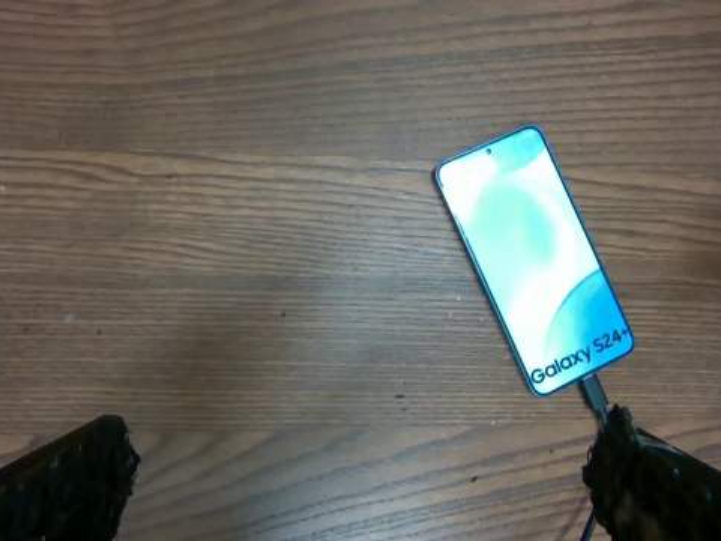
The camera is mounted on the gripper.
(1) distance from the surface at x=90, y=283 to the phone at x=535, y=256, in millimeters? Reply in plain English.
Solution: Straight-line distance, the surface at x=90, y=283 to the phone at x=535, y=256: 264 mm.
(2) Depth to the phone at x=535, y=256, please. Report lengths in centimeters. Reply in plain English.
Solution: From the viewpoint of this photo, the phone at x=535, y=256 is 30.0 cm away.
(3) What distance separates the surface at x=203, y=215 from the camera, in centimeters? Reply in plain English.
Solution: In this image, the depth of the surface at x=203, y=215 is roughly 28.9 cm.
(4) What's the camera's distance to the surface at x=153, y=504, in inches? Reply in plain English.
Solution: The estimated depth of the surface at x=153, y=504 from the camera is 11.0 in.
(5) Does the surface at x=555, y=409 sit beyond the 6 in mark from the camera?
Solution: yes
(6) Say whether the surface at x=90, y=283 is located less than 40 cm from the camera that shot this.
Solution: yes
